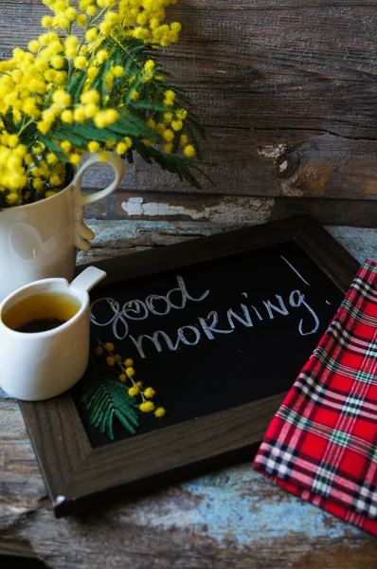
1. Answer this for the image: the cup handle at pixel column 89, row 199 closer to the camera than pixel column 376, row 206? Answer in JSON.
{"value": true}
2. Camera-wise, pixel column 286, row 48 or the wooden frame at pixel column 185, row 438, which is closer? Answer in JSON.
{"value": "wooden frame at pixel column 185, row 438"}
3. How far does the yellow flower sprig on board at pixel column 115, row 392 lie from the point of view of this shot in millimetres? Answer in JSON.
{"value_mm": 695}
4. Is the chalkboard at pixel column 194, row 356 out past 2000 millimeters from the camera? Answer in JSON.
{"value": false}
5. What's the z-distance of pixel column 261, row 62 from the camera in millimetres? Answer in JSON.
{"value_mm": 821}
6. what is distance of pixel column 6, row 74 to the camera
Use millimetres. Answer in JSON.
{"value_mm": 672}
